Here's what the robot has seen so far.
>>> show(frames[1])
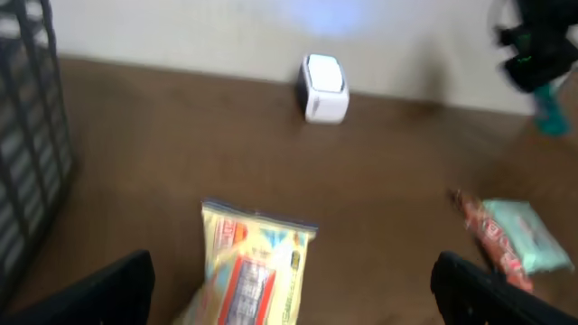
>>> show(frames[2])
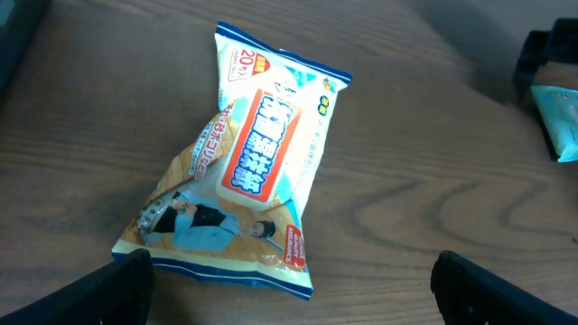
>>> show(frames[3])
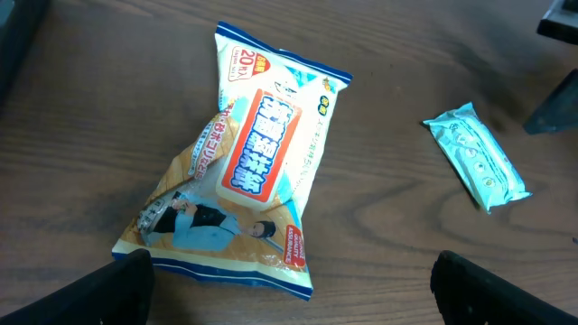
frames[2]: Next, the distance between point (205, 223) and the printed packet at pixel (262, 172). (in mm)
56mm
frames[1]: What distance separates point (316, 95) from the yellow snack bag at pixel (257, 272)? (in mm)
376mm
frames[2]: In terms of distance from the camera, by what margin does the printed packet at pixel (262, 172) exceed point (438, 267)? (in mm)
137mm
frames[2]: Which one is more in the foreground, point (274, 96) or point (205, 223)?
point (205, 223)
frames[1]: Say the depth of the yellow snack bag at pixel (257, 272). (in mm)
281mm
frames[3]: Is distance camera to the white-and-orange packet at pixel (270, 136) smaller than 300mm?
yes
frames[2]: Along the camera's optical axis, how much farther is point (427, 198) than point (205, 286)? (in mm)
94mm
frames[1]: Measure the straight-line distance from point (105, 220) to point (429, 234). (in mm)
440mm
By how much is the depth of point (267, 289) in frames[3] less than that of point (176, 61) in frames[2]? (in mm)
65mm
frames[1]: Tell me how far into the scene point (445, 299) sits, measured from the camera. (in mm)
87mm
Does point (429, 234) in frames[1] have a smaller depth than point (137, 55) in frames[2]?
no
